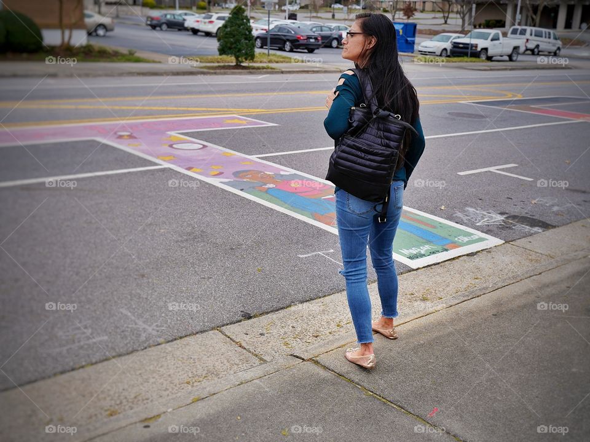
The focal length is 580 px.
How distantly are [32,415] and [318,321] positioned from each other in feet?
9.00

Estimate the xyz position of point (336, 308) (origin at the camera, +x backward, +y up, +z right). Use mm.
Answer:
(-4395, -657, 312)

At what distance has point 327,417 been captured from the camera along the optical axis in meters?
2.98

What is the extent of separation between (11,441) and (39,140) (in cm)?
82

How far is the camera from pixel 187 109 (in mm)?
5523

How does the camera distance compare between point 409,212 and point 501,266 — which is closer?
point 501,266

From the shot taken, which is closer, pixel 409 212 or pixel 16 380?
pixel 16 380

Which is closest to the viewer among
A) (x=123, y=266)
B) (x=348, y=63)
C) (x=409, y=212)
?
(x=123, y=266)

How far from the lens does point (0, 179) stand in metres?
1.29

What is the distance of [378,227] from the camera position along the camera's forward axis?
140 inches

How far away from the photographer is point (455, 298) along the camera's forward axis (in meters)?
4.56

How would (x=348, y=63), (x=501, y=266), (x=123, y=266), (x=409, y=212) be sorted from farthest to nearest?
1. (x=348, y=63)
2. (x=409, y=212)
3. (x=501, y=266)
4. (x=123, y=266)

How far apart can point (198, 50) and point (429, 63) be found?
2234 cm

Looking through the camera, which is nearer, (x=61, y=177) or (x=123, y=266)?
(x=61, y=177)

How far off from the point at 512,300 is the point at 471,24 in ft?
40.4

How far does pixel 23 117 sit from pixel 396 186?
7.97 ft

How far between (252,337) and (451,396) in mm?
1317

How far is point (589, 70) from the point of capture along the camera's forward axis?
15.0 m

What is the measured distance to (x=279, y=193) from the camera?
712 centimetres

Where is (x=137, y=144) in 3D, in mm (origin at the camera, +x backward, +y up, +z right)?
(-1862, 245, -501)

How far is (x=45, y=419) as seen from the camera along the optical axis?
167cm

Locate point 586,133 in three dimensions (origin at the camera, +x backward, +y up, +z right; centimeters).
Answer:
(-1283, 192, 641)

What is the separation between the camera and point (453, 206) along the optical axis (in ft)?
23.4
